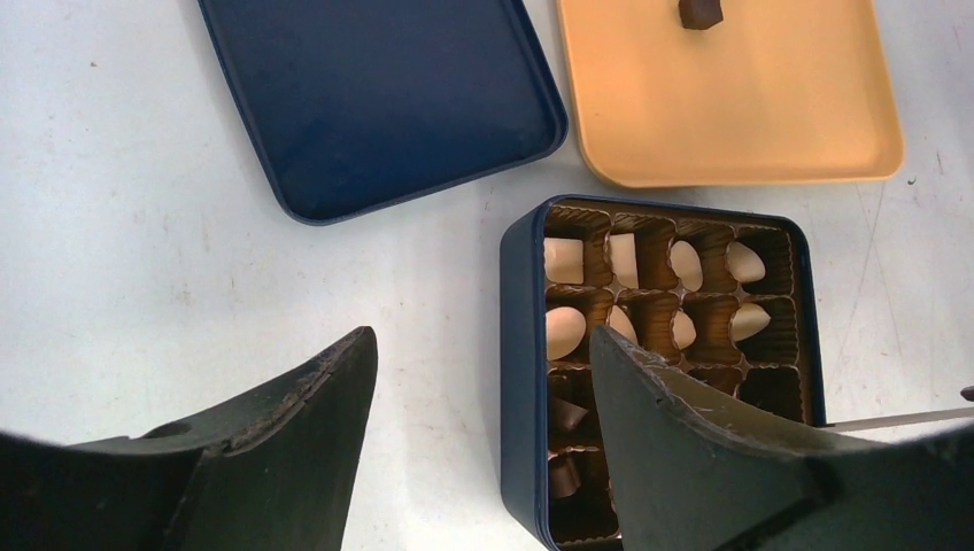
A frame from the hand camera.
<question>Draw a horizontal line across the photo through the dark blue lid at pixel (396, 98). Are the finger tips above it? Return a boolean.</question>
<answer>false</answer>
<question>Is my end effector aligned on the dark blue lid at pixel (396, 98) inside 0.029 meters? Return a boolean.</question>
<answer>false</answer>
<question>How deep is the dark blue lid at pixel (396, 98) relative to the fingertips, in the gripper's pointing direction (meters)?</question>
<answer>0.19 meters</answer>
